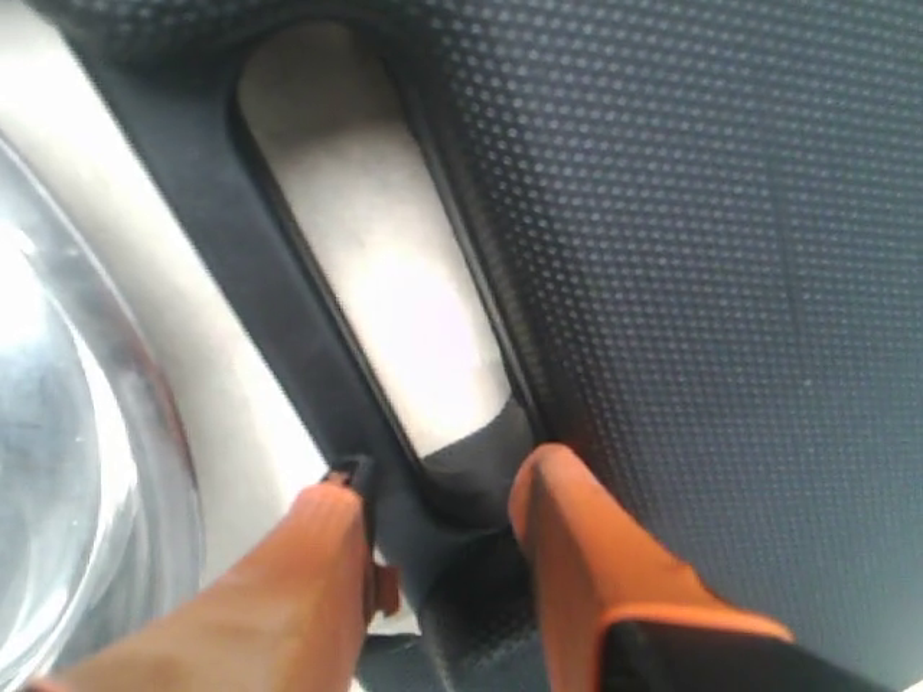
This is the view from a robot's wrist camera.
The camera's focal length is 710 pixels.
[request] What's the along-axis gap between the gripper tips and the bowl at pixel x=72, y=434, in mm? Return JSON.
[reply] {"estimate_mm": 24}
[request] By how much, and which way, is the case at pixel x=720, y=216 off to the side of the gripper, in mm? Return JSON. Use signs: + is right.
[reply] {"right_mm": 45}
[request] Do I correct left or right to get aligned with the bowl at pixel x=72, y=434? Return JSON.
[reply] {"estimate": "left"}
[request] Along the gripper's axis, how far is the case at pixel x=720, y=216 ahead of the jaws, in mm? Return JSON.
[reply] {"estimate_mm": 17}
